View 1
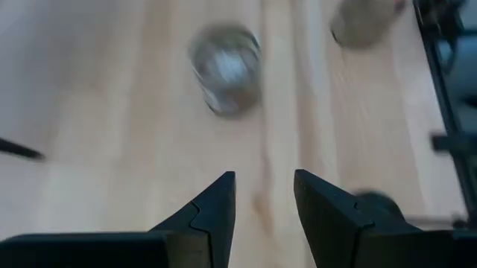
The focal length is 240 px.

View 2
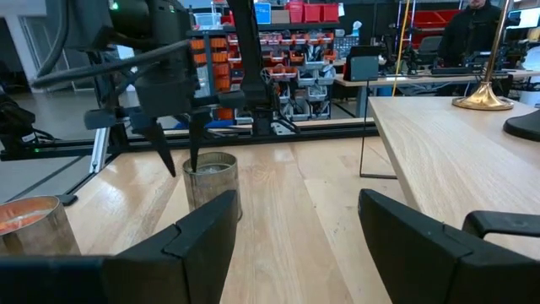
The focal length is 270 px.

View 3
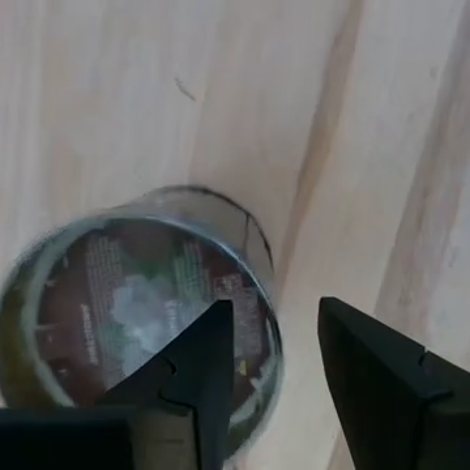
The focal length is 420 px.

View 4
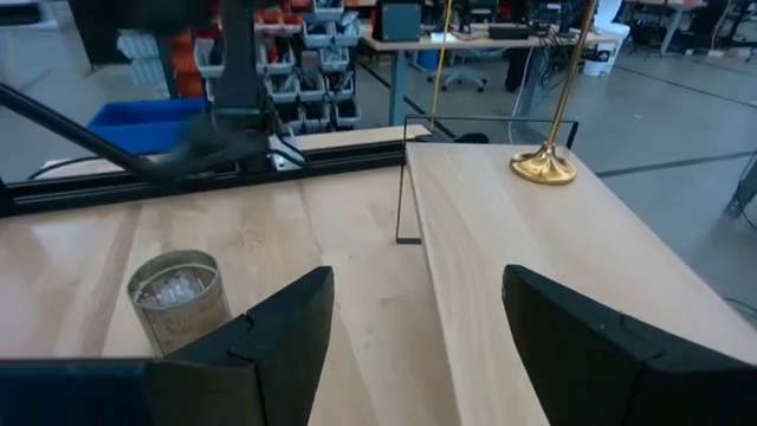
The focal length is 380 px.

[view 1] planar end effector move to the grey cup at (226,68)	Left 3 centimetres, up 4 centimetres
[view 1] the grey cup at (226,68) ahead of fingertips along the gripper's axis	16 centimetres
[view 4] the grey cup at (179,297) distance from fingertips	29 centimetres
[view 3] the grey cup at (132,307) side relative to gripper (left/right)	Left
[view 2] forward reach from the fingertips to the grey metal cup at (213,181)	22 centimetres
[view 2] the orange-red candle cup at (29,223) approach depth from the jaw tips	12 centimetres
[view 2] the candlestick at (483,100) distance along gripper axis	25 centimetres
